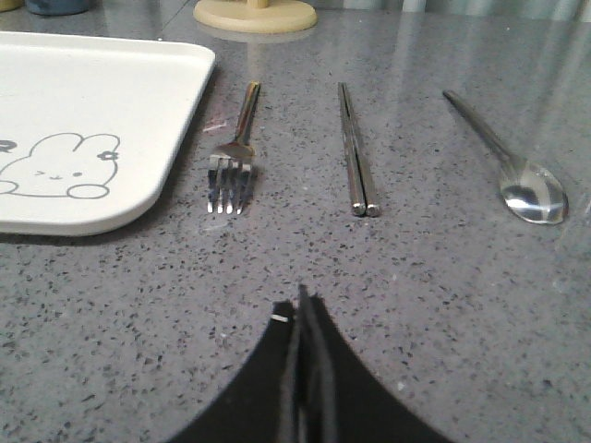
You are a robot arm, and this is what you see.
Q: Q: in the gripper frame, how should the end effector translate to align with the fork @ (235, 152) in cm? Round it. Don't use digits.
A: Left four centimetres, up one centimetre
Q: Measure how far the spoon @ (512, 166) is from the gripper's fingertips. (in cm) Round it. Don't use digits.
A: Twenty-two centimetres
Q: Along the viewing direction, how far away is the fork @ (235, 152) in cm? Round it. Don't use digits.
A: Twenty-five centimetres
